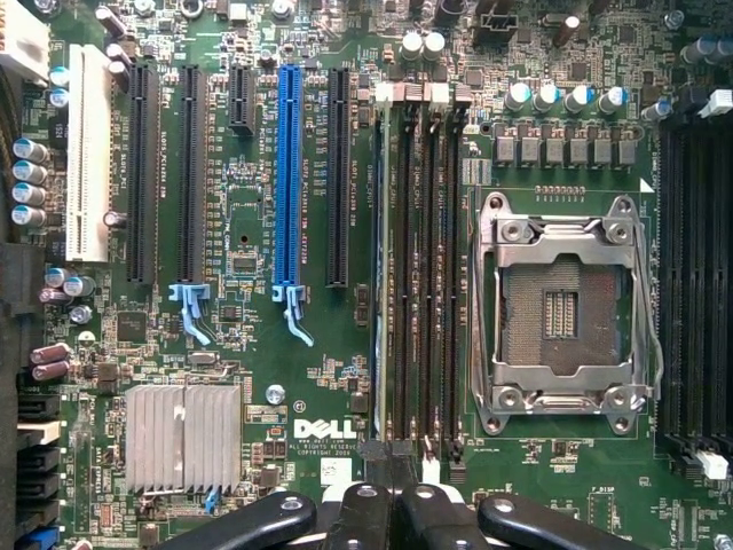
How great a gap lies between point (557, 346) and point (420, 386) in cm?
6.1

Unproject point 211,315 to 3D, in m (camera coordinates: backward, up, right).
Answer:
(-0.191, -0.015, -0.066)

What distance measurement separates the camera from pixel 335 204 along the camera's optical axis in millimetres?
187

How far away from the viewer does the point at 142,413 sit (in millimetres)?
182

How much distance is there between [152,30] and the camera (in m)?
0.192

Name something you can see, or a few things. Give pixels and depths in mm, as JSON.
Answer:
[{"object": "CPU socket", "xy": [561, 311], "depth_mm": 192}, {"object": "ram", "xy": [380, 275], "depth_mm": 190}]

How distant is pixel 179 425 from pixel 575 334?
0.558ft

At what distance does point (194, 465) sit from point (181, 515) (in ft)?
0.087

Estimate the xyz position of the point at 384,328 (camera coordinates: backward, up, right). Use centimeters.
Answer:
(-18.7, -2.0, 0.8)

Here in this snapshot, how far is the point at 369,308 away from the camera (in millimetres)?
193

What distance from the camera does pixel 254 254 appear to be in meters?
0.192

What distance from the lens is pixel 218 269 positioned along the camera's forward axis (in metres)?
0.192

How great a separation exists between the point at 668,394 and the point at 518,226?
0.097m

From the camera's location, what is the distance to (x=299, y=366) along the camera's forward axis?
0.192m

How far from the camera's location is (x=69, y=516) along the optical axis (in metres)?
0.190
